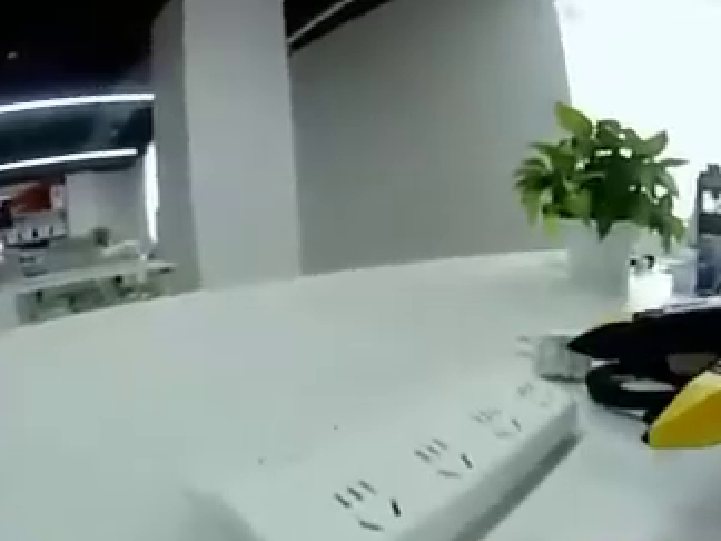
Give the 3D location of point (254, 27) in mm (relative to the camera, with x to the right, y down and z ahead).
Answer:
(-690, -1777, 3023)

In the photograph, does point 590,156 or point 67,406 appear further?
point 590,156

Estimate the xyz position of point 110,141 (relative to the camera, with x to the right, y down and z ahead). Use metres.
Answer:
(-2.519, -1.440, 4.283)

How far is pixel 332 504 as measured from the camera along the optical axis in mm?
142

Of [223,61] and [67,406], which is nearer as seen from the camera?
[67,406]

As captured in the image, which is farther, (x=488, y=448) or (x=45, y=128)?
(x=45, y=128)

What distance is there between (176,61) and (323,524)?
3.336m

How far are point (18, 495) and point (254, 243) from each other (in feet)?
10.048

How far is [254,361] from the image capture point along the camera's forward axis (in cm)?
38.2

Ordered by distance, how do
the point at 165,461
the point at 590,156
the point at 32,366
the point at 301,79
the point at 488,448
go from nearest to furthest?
the point at 488,448 → the point at 165,461 → the point at 32,366 → the point at 590,156 → the point at 301,79

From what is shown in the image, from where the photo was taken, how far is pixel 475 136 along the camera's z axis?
2.639 metres

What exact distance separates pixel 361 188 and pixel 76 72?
2.895 m

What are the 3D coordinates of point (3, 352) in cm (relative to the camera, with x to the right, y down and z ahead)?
(-42.9, 8.3, 44.4)

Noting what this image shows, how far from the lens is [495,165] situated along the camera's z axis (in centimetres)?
257.9

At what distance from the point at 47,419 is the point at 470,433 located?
27.1cm

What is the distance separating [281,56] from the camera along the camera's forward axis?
317.3cm

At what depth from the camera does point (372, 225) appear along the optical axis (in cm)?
325.7

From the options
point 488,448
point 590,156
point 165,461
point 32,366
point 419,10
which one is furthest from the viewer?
point 419,10

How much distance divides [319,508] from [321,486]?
0.50 inches

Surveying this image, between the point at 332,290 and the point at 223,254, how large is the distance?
7.974ft

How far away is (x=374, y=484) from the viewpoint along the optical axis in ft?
0.502

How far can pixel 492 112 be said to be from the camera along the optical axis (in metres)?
2.543

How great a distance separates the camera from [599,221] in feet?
2.654
